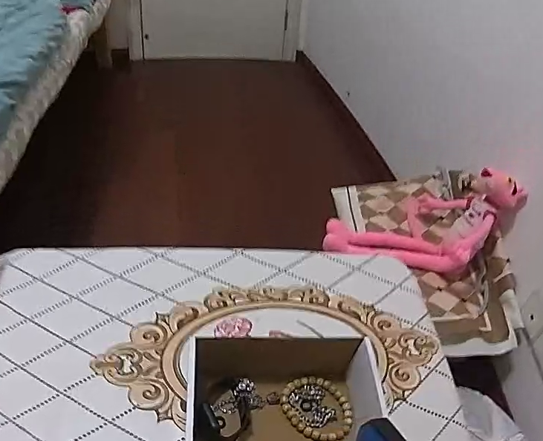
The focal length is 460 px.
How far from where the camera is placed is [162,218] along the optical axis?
1.339 m

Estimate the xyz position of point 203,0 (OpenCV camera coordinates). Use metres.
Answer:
(-0.304, -1.199, 2.249)

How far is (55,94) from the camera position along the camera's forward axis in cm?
110.3

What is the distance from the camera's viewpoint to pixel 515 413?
86.6 centimetres

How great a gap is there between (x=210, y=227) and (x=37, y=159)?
740mm

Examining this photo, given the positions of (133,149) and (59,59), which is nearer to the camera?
(59,59)

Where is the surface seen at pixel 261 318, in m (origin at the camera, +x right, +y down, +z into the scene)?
(-0.011, 0.115, 0.534)

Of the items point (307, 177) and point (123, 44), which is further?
point (123, 44)

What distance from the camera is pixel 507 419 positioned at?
772 millimetres

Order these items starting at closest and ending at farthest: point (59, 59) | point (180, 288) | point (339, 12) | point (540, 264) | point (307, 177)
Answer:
point (180, 288) → point (540, 264) → point (59, 59) → point (307, 177) → point (339, 12)

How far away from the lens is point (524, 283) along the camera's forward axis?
90.2 centimetres

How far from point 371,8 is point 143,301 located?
1.519 metres

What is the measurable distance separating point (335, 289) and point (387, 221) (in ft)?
1.795

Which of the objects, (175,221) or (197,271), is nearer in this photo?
(197,271)

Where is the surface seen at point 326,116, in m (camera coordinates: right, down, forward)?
(0.261, -0.470, 2.035)

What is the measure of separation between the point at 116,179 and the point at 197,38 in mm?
1291

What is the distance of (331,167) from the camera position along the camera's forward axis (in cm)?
170.2

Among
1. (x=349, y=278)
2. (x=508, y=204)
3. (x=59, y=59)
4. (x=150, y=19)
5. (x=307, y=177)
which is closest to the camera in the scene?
(x=349, y=278)

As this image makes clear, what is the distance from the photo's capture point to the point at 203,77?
88.68 inches

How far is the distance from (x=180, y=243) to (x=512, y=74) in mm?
987

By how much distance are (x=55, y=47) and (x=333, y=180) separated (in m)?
1.020

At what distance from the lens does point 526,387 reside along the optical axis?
85.0 centimetres

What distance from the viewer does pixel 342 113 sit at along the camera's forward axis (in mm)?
1989
